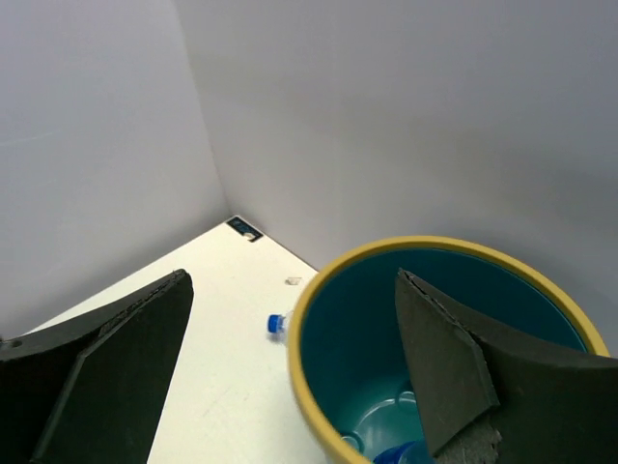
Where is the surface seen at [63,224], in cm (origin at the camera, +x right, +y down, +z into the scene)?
(-46.2, -2.4, 70.2)

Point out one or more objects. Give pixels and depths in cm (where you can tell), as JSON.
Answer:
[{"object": "bin", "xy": [319, 320], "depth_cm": 37.5}, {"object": "blue bottle", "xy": [391, 454]}]

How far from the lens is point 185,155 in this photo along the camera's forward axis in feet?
2.662

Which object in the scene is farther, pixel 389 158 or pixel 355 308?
pixel 389 158

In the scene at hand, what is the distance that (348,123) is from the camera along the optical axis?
50.3 centimetres

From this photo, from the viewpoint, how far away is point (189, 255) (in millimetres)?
832

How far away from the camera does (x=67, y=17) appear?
0.576 metres

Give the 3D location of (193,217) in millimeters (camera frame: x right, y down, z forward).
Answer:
(-274, -49, 894)

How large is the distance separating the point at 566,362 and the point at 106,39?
2.502ft

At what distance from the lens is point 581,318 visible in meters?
0.307

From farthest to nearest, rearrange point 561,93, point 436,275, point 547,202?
point 436,275, point 547,202, point 561,93

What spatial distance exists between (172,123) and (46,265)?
36.4 cm

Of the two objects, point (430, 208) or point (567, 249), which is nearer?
point (567, 249)

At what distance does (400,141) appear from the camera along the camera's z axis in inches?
17.79

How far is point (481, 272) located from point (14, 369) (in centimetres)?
39.2

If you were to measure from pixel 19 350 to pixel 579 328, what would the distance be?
0.364 meters

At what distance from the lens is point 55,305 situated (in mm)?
758

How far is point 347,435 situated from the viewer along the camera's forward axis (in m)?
0.499
